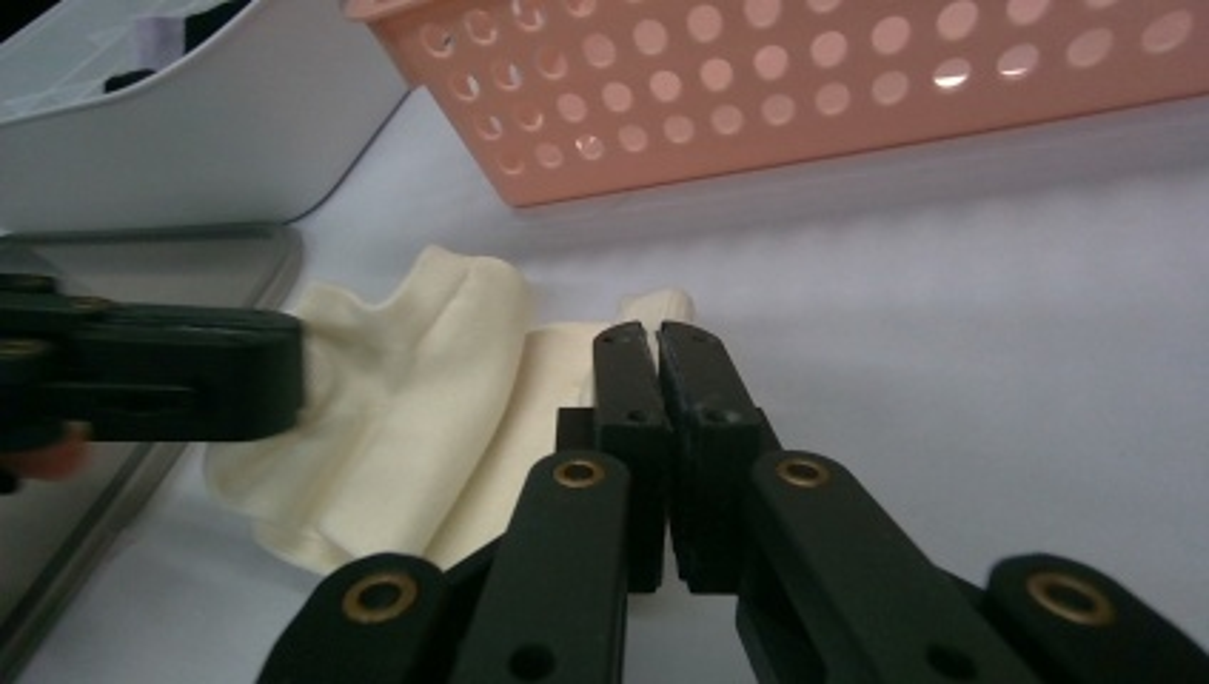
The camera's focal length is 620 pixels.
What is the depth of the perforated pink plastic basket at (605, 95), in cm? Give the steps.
True span: about 19.6 cm
Edges: (440, 102), (1139, 102)
Span in pixels = 1139 - 440 = 699 px
Depth = focal length * true span / span in pixels = 620 * 19.6 / 699 = 17.4 cm
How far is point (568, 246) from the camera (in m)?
0.212
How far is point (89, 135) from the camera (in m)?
0.262
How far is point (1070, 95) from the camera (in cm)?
16.2
